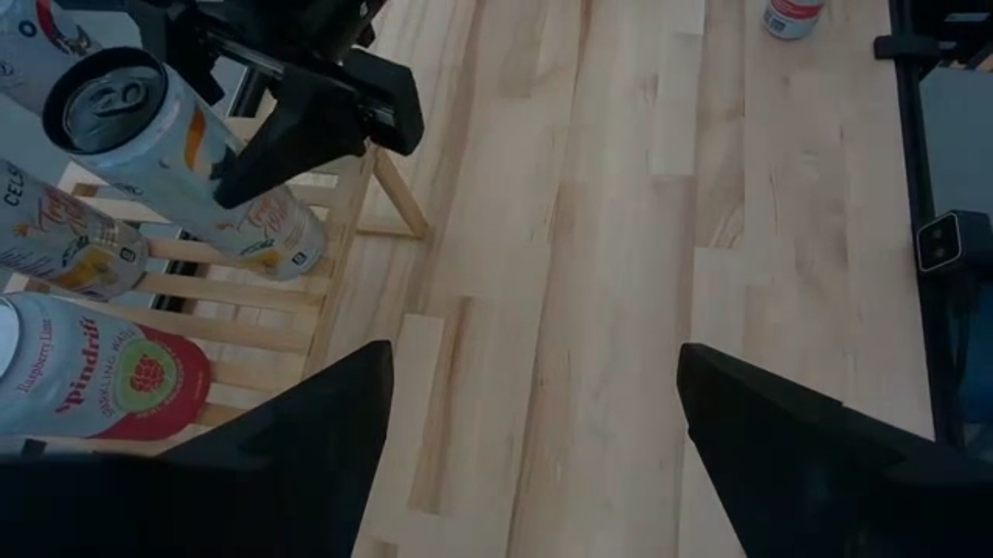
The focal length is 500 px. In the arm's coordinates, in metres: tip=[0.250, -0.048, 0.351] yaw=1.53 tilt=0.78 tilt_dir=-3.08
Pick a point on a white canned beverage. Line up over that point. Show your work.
White canned beverage: at (70, 247)
Going straight down, the gripper lands at: (553, 474)
Offset right in the picture ≈ -0.288 m
Offset up in the picture ≈ 0.117 m
Picture right, in the arm's axes = (cos(yaw), sin(yaw)) = (cos(1.53), sin(1.53)) = (0.041, 0.999)
Picture up, in the arm's axes = (-sin(yaw), cos(yaw)) = (-0.999, 0.041)
Move = offset right * picture right + offset up * picture up = -0.288 * (0.041, 0.999) + 0.117 * (-0.999, 0.041) = (-0.129, -0.283) m
Goal = tip + move = (0.250, -0.048) + (-0.129, -0.283) = (0.121, -0.331) m
Distance to move = sqrt((-0.129)^2 + (-0.283)^2) = 0.311 m
Lined up before moving (within 0.02 m)? 0.311 >= 0.02, so no
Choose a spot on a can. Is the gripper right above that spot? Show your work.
Can: at (129, 118)
Going straight down, the gripper lands at: (553, 474)
Offset right in the picture ≈ -0.165 m
Offset up in the picture ≈ 0.116 m
Picture right, in the arm's axes = (cos(yaw), sin(yaw)) = (cos(1.53), sin(1.53)) = (0.041, 0.999)
Picture up, in the arm's axes = (-sin(yaw), cos(yaw)) = (-0.999, 0.041)
Move = offset right * picture right + offset up * picture up = -0.165 * (0.041, 0.999) + 0.116 * (-0.999, 0.041) = (-0.123, -0.160) m
Goal = tip + move = (0.250, -0.048) + (-0.123, -0.160) = (0.127, -0.208) m
Distance to move = sqrt((-0.123)^2 + (-0.160)^2) = 0.202 m
Lined up (within 0.02 m)? 0.202 >= 0.02, so no
